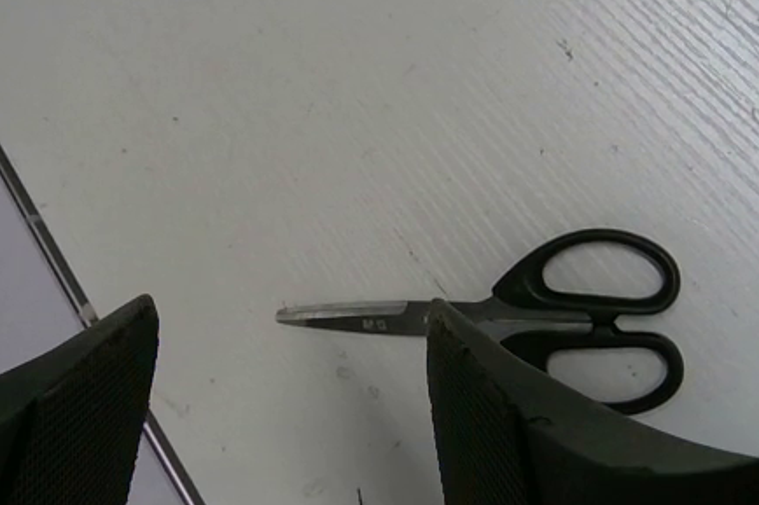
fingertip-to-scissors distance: 13.0 centimeters
